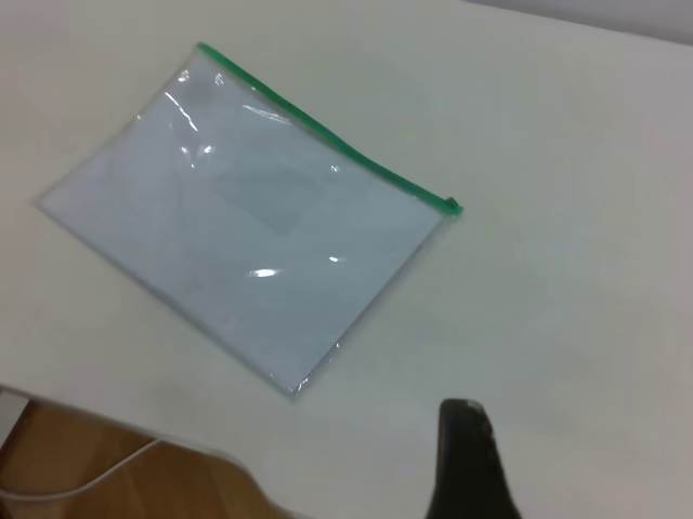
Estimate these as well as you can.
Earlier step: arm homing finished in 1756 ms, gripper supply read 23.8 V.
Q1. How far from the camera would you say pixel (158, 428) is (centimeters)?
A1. 49.6

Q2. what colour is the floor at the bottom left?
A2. The floor there is brown.

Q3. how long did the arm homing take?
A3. Arm homing took 1756 ms.

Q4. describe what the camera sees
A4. A clear plastic zip pouch with a green slider strip lies on a white table, with a dark gripper finger at the bottom edge and some brown floor and a pale cable at the lower left.

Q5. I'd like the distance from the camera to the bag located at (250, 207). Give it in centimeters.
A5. 59.8

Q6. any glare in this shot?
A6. Yes, small bright reflections on the plastic.

